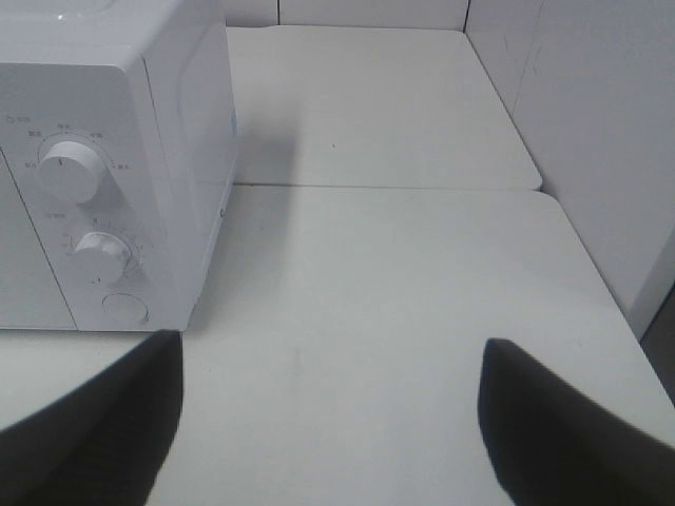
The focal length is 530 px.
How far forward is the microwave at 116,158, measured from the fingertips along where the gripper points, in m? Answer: Approximately 0.242 m
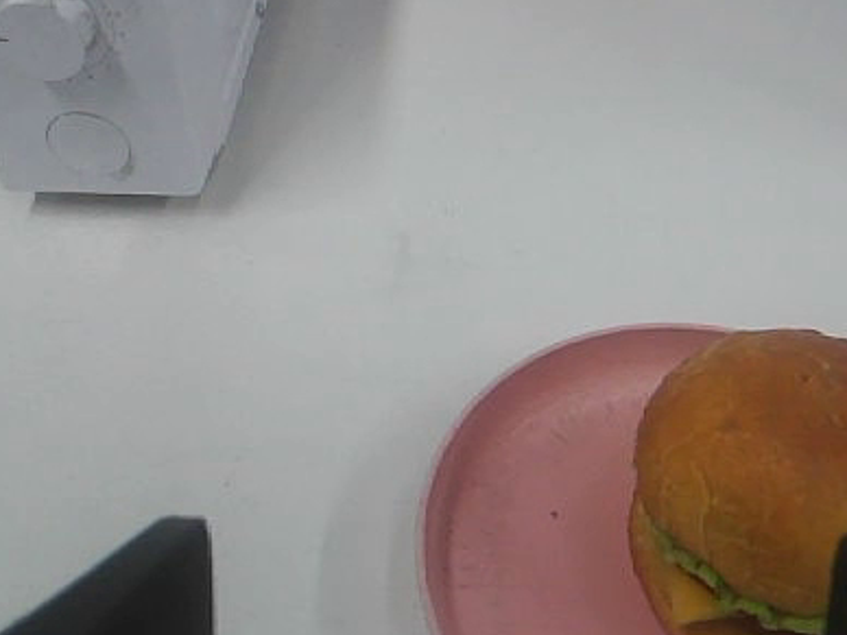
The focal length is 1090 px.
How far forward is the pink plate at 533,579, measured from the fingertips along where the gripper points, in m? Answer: Approximately 0.227 m
